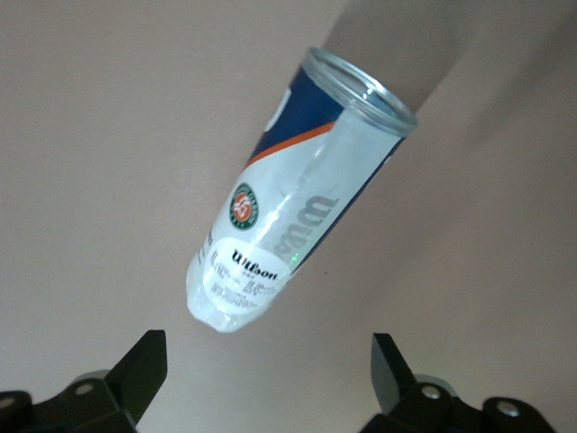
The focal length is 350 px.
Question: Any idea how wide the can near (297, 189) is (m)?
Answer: 0.07m.

